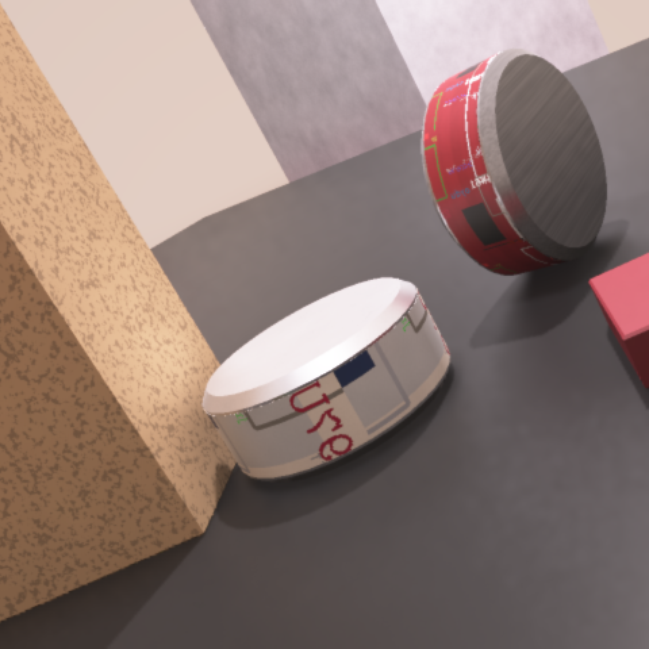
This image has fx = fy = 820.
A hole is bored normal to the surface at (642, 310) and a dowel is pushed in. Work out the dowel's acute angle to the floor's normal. 0 deg
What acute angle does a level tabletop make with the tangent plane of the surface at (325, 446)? 90 deg
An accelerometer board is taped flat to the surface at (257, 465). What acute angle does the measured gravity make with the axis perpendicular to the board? 89 deg
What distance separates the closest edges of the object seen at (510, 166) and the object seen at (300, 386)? 29 mm
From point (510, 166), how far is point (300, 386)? 112 mm
